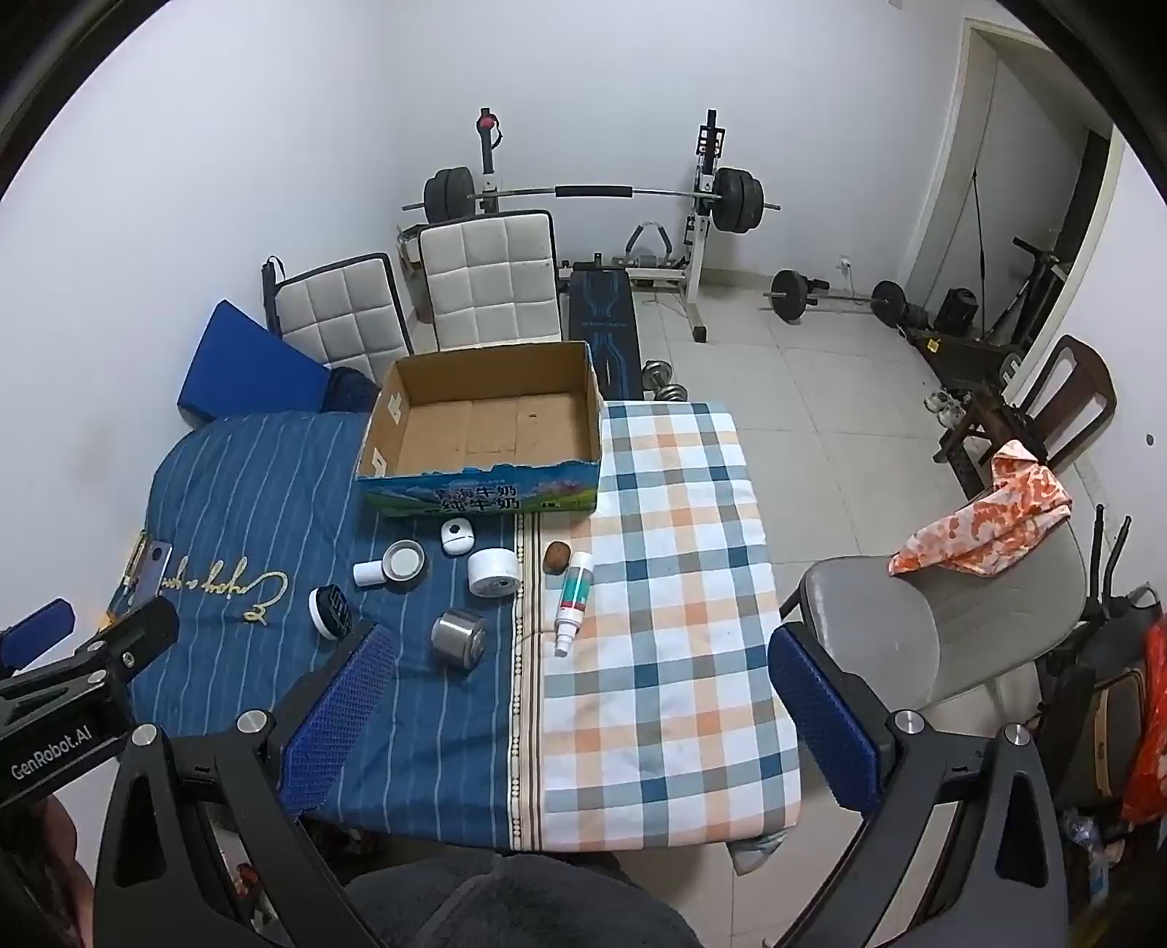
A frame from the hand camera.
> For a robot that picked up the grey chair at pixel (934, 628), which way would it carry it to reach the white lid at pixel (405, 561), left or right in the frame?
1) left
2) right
1
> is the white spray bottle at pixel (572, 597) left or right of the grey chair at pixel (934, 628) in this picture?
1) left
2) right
1
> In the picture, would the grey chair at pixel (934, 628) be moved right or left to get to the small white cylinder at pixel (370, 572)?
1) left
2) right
1
